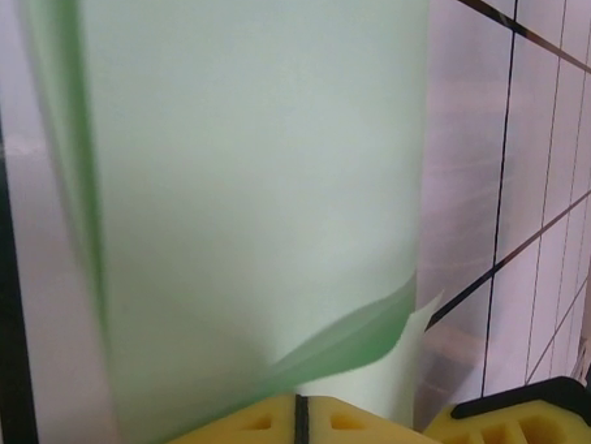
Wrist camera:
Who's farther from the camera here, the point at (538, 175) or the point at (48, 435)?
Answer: the point at (538, 175)
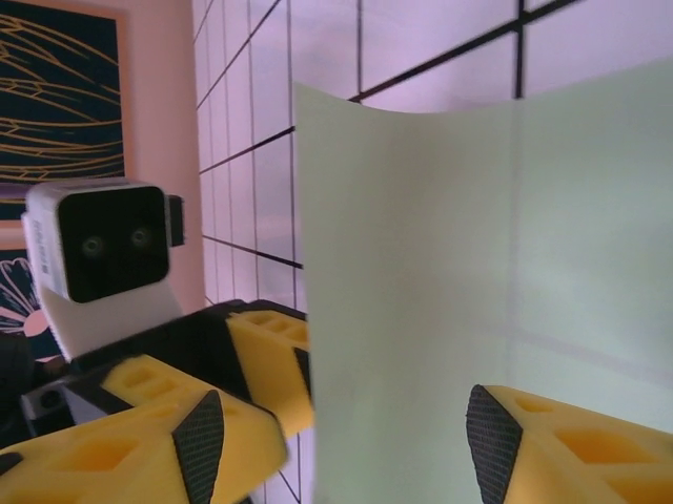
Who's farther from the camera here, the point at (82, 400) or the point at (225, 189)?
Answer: the point at (225, 189)
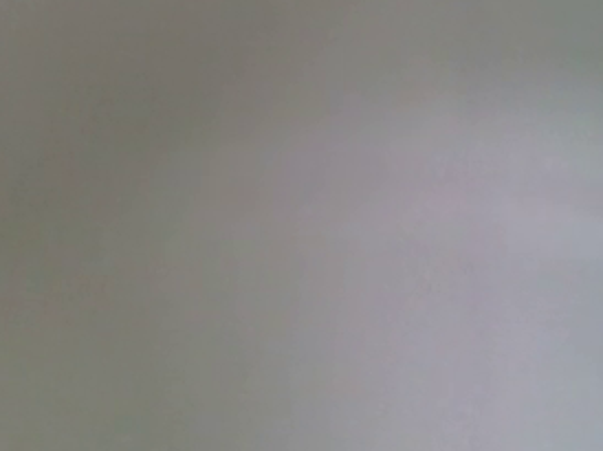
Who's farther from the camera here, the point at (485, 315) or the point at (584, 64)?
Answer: the point at (485, 315)
